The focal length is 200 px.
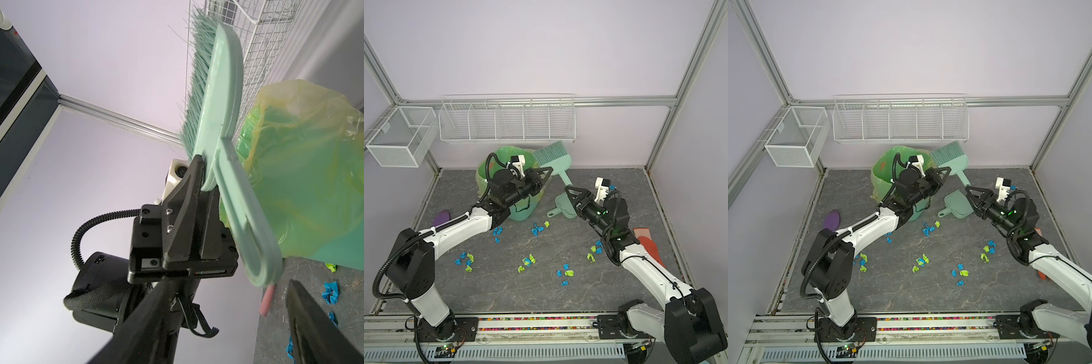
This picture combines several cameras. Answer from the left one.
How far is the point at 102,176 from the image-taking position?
0.888 m

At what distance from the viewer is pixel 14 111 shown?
6.042ft

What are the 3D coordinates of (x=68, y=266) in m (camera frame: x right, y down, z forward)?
(-0.367, 0.267, 0.815)

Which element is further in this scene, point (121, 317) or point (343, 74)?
point (343, 74)

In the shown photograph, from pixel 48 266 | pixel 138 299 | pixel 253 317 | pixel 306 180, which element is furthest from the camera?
pixel 48 266

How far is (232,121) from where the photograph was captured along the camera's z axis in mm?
119

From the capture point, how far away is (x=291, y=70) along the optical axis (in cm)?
44.3

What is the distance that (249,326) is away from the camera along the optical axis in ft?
2.351

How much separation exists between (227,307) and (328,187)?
676 millimetres

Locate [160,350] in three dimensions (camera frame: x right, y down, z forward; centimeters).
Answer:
(-0.7, 6.3, 8.7)

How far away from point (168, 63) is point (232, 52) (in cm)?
56.3

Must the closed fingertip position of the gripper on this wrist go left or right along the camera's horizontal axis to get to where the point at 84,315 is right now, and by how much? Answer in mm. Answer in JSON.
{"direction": "left", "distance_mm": 112}

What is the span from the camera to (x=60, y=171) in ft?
2.943

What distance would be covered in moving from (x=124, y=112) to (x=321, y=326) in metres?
0.942

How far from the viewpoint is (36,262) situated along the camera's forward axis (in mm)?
824

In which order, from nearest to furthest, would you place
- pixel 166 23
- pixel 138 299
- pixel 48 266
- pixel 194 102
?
pixel 194 102, pixel 138 299, pixel 166 23, pixel 48 266

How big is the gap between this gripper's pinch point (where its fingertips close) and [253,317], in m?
0.794

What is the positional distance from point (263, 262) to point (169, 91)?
27.82 inches

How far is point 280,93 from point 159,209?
20.5cm

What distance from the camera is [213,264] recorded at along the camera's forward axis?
181 mm

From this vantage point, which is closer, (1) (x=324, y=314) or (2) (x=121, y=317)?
(1) (x=324, y=314)

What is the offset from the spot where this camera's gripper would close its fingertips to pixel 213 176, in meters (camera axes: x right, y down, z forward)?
(0.003, -0.051, 0.057)

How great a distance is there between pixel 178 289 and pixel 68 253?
73.9cm

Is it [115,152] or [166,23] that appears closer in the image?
[166,23]

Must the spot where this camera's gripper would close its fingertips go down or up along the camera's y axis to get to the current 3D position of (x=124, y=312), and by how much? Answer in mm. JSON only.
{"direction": "down", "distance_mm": 74}

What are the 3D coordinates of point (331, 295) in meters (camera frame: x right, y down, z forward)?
(0.296, 0.214, 0.357)

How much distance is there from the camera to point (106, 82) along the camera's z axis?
787 mm
